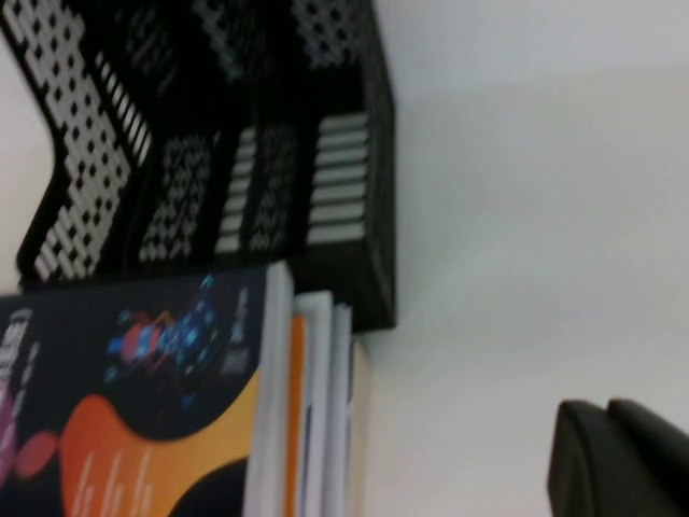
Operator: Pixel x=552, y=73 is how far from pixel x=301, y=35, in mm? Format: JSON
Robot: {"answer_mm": 228}
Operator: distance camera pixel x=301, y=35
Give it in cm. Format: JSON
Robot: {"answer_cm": 56.5}
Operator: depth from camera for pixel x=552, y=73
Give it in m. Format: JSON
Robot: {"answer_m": 0.595}
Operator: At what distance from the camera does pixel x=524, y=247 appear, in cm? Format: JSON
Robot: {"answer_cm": 48.3}
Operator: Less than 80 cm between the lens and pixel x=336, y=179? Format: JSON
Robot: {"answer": true}
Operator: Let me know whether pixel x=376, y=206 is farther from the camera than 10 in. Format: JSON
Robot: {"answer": true}
